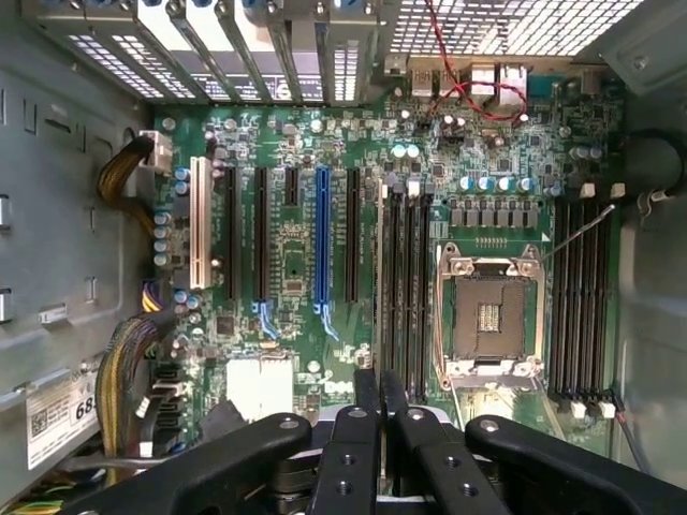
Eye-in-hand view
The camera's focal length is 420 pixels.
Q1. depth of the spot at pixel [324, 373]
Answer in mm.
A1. Somewhere near 291mm.

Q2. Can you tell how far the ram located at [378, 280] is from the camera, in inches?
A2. It's 11.1in away.

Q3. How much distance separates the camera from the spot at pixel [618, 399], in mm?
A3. Roughly 287mm.

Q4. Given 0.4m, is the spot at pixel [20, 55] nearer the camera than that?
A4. yes

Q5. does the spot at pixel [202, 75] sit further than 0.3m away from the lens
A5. no

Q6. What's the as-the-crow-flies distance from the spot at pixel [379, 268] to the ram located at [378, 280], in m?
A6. Roughly 0.008m.

